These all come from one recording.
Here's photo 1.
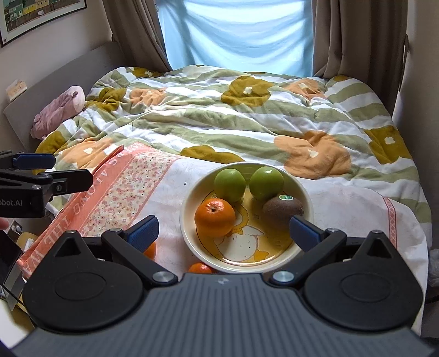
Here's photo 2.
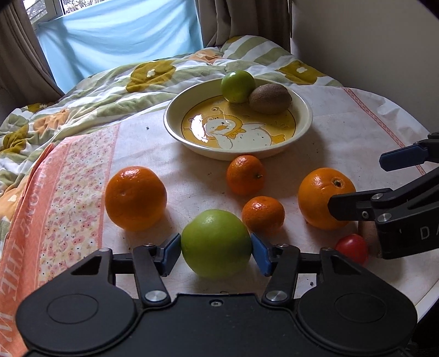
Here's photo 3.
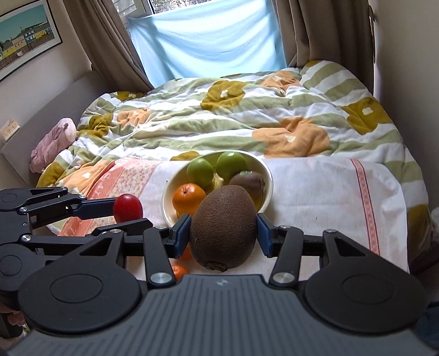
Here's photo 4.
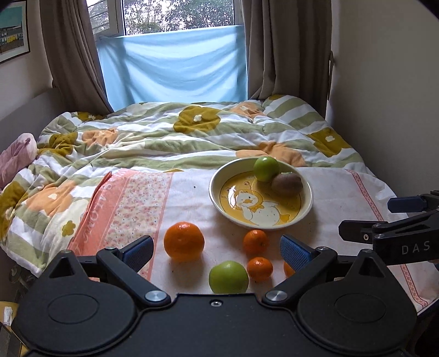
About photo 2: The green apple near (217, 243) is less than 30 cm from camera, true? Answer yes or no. yes
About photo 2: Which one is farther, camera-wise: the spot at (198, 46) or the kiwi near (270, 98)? spot at (198, 46)
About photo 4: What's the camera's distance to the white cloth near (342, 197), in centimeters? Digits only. 39.1
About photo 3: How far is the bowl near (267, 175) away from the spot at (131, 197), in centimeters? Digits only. 23.7
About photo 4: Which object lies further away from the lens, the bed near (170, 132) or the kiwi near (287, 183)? bed
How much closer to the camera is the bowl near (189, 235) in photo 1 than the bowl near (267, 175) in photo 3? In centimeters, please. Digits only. 7.0
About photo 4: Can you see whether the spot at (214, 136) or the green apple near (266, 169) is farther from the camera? spot at (214, 136)
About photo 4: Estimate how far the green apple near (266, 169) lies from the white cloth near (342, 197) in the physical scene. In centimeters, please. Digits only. 19.0
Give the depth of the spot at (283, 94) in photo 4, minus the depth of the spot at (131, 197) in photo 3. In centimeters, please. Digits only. 102.2
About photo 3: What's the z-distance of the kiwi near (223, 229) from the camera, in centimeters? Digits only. 11.6
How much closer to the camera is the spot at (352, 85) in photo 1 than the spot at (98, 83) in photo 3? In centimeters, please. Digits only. 59.9
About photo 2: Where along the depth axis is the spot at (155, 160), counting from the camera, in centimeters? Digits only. 25.5
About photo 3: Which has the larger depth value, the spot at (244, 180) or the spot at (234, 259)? spot at (244, 180)
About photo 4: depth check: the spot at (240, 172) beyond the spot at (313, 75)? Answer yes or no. no
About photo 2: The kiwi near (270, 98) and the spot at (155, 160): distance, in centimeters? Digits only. 17.6
